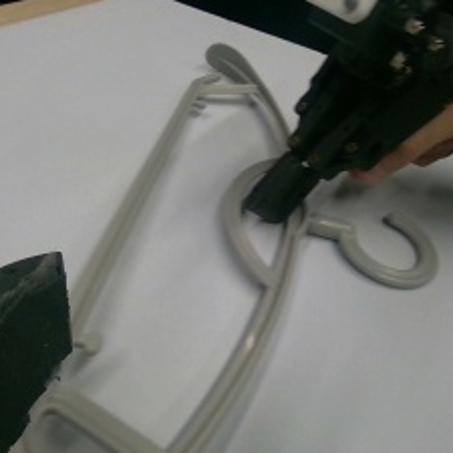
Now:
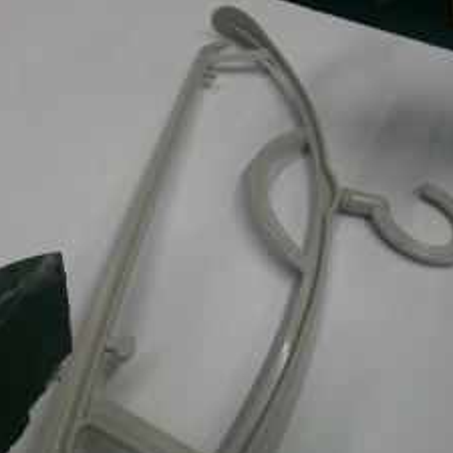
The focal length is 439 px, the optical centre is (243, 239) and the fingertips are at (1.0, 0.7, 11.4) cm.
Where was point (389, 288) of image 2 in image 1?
[350, 305]
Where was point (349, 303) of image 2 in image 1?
[310, 316]
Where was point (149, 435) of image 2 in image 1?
[110, 424]
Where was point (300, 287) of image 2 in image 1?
[264, 299]
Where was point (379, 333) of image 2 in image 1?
[337, 345]
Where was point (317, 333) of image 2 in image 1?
[277, 341]
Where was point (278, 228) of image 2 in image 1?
[249, 245]
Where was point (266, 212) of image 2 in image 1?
[239, 230]
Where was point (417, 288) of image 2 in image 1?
[377, 306]
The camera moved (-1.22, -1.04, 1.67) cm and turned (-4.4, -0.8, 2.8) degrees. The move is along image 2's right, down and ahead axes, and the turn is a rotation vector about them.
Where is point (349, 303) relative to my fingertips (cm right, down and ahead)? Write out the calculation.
Match in image 1: (310, 316)
Lens distortion: small
With the camera's turn undone = (310, 316) rotated by (4.4, 0.8, -2.8) degrees = (318, 278)
Shift in x = 318 - 349 = -31 px
Pixels from centre = 318 - 243 = 75 px
Depth = (focal length * move right - pixels from centre * move ahead) / shift = (439 * (-1.22) - 75 * 1.67) / (-31) = (-535.58 - 125.25) / (-31) = -660.83 / (-31) = 21.3 cm
Right of the camera = (x - centre x) * depth / focal length = (349 - 243) * 21.3 / 439 = 5.1 cm
Down from the camera = (y - centre y) * depth / focal length = (303 - 239) * 21.3 / 439 = 3.1 cm
From the fingertips = (right, down, depth) - fingertips = (5.1, 3.1, 21.3) - (1.0, 0.7, 11.4) = (4.1, 2.4, 9.9) cm
Between the fingers? no
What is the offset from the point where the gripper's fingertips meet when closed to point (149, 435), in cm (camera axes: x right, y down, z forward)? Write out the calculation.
Match in image 1: (110, 424)
Lens distortion: small
With the camera's turn undone = (110, 424) rotated by (4.4, 0.8, -2.8) degrees = (128, 391)
Shift in y = 391 - 435 = -44 px
Pixels from centre = 391 - 239 = 152 px
Depth = (focal length * move down - pixels from centre * move ahead) / shift = (439 * (-1.04) - 152 * 1.67) / (-44) = (-456.56 - 253.84) / (-44) = -710.4 / (-44) = 16.1 cm
Right of the camera = (x - centre x) * depth / focal length = (149 - 243) * 16.1 / 439 = -3.4 cm
Down from the camera = (y - centre y) * depth / focal length = (435 - 239) * 16.1 / 439 = 7.2 cm
From the fingertips = (right, down, depth) - fingertips = (-3.4, 7.2, 16.1) - (1.0, 0.7, 11.4) = (-4.4, 6.5, 4.7) cm
Between the fingers? no
